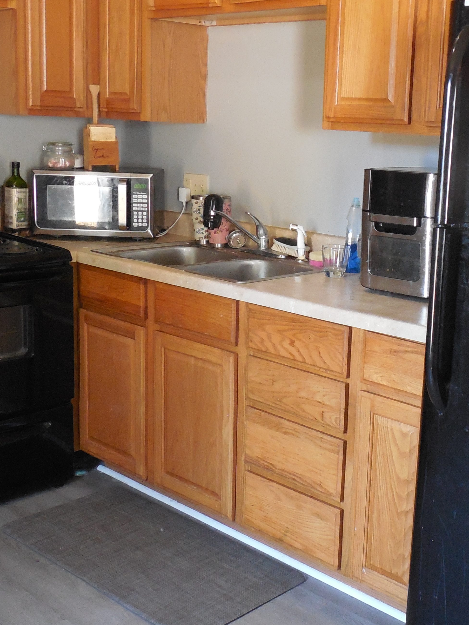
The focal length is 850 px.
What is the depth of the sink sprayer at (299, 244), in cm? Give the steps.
Opposite edges: (292, 223), (302, 260)
Real span ≈ 14.3 cm
Apparent span = sqrt((302 - 292)^2 + (260 - 223)^2) = 38 px
Depth = focal length * real span / apparent span = 850 * 14.3 / 38 = 319.9 cm
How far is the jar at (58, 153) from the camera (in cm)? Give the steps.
Opposite edges: (41, 156), (74, 156)
Real span ≈ 14.1 cm
Apparent span = 74 - 41 = 33 px
Depth = focal length * real span / apparent span = 850 * 14.1 / 33 = 363.2 cm
